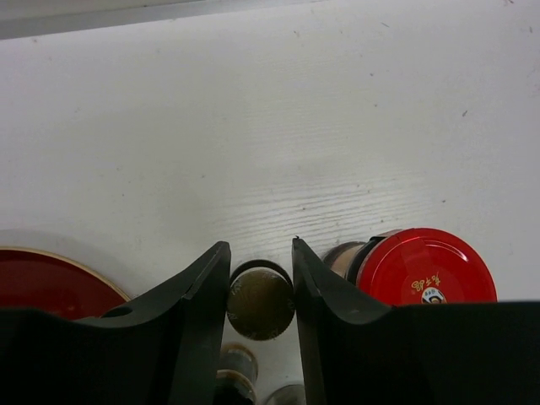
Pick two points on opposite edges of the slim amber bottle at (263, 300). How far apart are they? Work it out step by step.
Actual size ≈ 2.5 cm
Edge pixels: (227, 300), (293, 300)
Size in pixels = 293 − 227 = 66 px
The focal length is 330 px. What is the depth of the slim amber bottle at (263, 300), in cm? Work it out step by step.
Depth = focal length × actual size ÷ size in pixels = 330 × 2.5 ÷ 66 = 12.5 cm
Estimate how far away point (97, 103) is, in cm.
30.3
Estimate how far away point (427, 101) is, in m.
0.316
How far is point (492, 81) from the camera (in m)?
0.323
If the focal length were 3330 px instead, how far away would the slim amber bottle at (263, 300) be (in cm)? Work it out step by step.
Depth = focal length × actual size ÷ size in pixels = 3330 × 2.5 ÷ 66 = 126.1 cm
